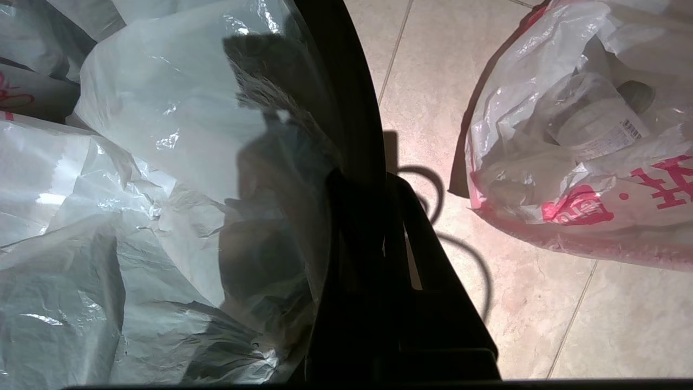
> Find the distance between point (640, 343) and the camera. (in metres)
I'd estimate 0.425 metres.
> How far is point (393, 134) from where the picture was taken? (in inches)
I'd estimate 15.0 inches.
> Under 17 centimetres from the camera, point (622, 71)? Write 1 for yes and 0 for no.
0
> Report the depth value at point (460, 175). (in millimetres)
Depth: 391 millimetres.
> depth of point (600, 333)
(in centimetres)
Close to 42.2 centimetres.
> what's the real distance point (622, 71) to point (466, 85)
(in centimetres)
~13.8 centimetres
